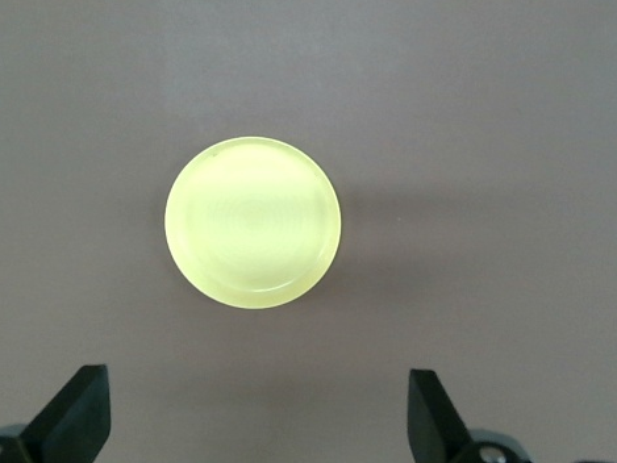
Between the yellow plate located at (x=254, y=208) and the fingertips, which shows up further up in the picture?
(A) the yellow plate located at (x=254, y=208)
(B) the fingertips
A
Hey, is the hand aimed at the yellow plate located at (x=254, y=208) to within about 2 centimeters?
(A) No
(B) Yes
A
